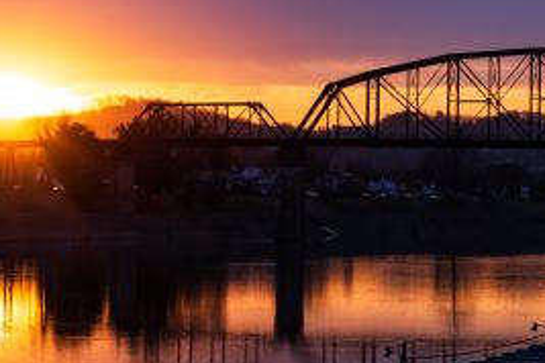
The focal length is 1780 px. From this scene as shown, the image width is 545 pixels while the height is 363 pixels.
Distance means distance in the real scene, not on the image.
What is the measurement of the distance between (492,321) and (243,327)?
1092 centimetres

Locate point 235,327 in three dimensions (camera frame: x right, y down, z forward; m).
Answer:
(-1.54, 6.15, 75.86)

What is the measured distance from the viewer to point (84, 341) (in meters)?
66.1

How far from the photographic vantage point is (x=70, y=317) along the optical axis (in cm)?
7802

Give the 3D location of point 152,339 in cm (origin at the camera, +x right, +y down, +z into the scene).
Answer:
(-452, 593, 6776)

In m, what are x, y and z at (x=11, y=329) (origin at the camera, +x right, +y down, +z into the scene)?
(-10.21, 5.77, 70.74)

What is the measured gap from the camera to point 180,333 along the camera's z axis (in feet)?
232

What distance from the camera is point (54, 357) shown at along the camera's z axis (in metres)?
60.3

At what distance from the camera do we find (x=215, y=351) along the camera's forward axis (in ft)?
208

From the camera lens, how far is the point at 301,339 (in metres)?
69.5

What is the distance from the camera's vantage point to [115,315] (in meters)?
79.3

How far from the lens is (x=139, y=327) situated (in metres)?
73.2

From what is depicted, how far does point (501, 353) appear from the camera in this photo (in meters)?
61.6
